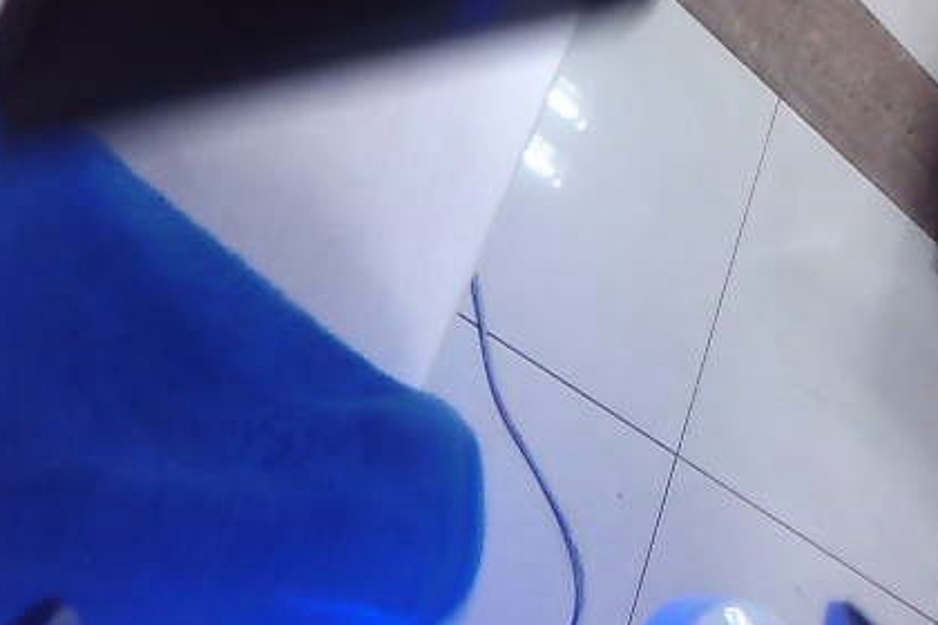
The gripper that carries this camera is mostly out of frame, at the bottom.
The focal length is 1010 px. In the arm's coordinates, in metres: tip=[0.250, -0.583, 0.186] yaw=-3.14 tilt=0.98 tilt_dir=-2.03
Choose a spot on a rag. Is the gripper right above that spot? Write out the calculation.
Rag: pixel (99, 427)
Spot straight below the gripper: (130, 579)
Gap right in the picture ≈ -0.010 m
Gap up in the picture ≈ 0.027 m
Picture right, in the arm's axes = (cos(yaw), sin(yaw)) = (cos(-3.14), sin(-3.14)) = (-1.000, -0.002)
Picture up, in the arm's axes = (-sin(yaw), cos(yaw)) = (0.002, -1.000)
Move = gap right × picture right + gap up × picture up = -0.010 × (-1.000, -0.002) + 0.027 × (0.002, -1.000) = (0.010, -0.027) m
Target = tip + move = (0.250, -0.583) + (0.010, -0.027) = (0.260, -0.610) m
Distance to move = √(0.010² + (-0.027)²) = 0.029 m
Lined up (within 0.02 m)? 0.029 ≥ 0.02, so no
